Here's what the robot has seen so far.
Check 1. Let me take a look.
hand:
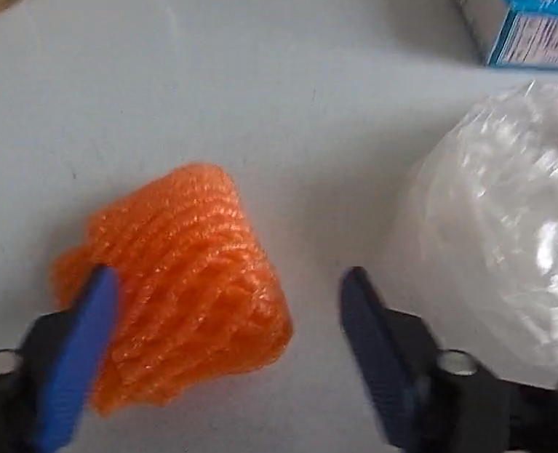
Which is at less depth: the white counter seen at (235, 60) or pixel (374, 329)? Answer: Pixel (374, 329)
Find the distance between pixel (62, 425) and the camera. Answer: ~2.8 inches
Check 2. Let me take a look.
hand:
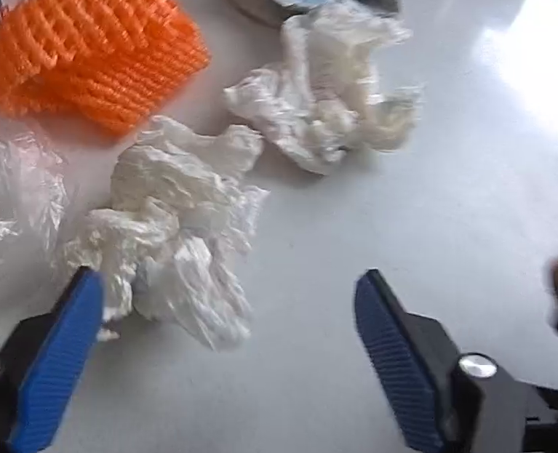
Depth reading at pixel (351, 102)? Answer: ~7.9 inches
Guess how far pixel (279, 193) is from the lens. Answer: ~7.4 inches
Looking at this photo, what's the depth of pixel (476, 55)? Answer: ~10.5 inches
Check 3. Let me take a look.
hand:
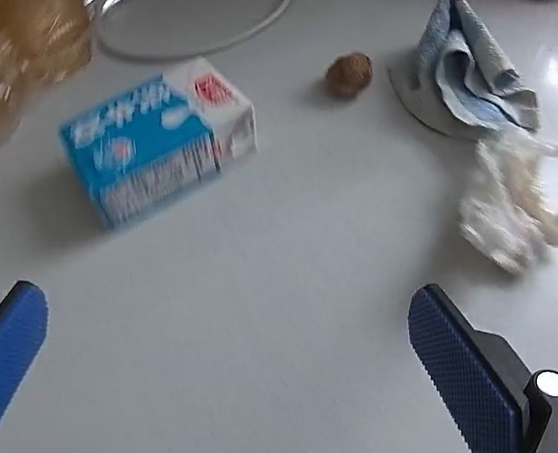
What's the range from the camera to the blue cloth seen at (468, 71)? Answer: ~11.1 inches
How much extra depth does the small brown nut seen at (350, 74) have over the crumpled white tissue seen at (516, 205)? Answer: ~2.1 inches
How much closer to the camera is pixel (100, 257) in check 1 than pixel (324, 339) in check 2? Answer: 1.4 inches
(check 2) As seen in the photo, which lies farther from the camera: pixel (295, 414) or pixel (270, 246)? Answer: Pixel (270, 246)
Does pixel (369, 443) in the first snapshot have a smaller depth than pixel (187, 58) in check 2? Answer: Yes
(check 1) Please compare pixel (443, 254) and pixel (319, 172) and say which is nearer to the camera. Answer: Pixel (443, 254)
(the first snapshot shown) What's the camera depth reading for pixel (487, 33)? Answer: ~7.3 inches
